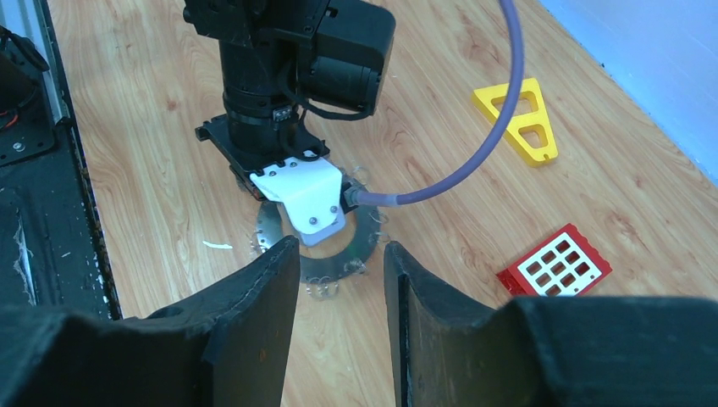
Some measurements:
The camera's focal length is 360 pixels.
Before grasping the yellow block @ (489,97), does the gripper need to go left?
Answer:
No
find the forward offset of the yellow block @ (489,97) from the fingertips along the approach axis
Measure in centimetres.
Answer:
33.8
